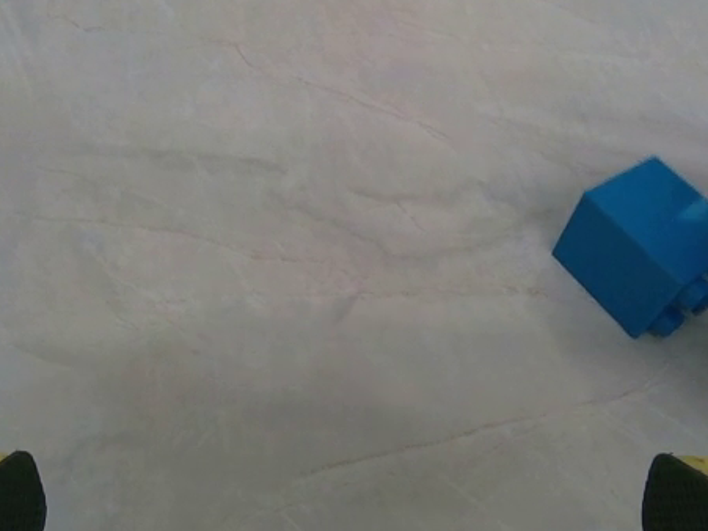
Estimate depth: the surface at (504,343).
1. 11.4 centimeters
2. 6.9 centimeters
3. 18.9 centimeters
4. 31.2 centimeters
3

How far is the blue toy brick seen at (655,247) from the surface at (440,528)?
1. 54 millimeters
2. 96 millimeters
2

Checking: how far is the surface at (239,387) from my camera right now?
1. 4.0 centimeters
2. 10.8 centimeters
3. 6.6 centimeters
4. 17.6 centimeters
4

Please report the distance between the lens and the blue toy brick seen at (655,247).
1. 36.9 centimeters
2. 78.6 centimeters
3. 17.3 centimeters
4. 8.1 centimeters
3

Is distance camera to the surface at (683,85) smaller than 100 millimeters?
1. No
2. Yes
1

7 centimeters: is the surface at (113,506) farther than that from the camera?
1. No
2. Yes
2

